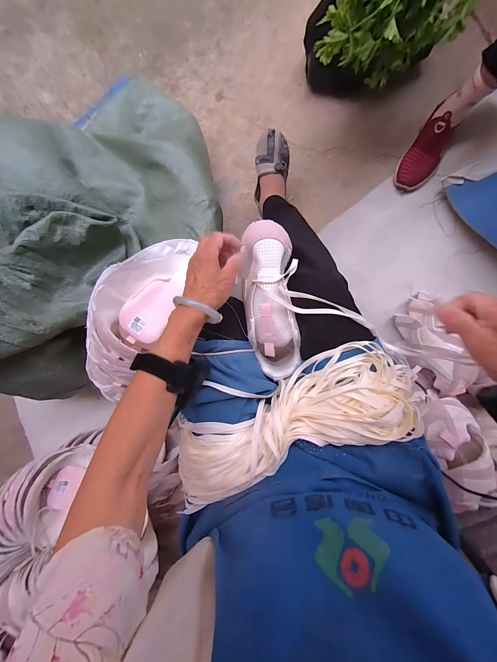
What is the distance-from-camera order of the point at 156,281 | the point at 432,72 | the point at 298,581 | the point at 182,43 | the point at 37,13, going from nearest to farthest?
the point at 298,581
the point at 156,281
the point at 432,72
the point at 182,43
the point at 37,13

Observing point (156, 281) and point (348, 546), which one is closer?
point (348, 546)

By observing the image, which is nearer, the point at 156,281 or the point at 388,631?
the point at 388,631

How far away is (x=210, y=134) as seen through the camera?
0.775 metres

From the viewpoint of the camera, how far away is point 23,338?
0.482m

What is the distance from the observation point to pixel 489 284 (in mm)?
669

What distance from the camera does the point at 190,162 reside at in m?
0.601

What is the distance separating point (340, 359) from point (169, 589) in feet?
1.016

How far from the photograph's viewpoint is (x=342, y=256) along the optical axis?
0.738 m

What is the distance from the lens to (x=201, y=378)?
366mm

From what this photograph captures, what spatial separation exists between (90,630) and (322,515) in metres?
0.207

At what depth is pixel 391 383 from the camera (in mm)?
361

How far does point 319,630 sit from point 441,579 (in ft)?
0.342

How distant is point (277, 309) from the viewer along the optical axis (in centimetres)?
39.4

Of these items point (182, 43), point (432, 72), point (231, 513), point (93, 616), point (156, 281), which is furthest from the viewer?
point (182, 43)

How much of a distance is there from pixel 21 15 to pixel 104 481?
1.573 metres

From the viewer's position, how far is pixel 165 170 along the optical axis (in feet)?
1.991

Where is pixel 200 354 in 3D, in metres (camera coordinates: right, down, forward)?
(-0.073, 0.036, 0.394)

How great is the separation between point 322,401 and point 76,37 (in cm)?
137.3

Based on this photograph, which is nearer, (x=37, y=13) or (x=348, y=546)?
(x=348, y=546)

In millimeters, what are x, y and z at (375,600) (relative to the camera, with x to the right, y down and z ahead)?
(97, 205, 196)

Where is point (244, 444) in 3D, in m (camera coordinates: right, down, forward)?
(-0.005, 0.161, 0.363)

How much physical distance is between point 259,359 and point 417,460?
258mm
